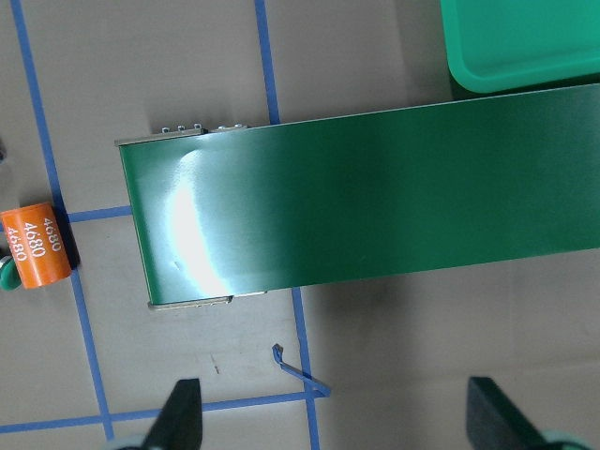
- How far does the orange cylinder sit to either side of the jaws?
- left: 0.278 m
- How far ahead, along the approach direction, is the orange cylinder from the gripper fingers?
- about 0.268 m
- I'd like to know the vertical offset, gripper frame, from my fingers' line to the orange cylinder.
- up: 0.024 m
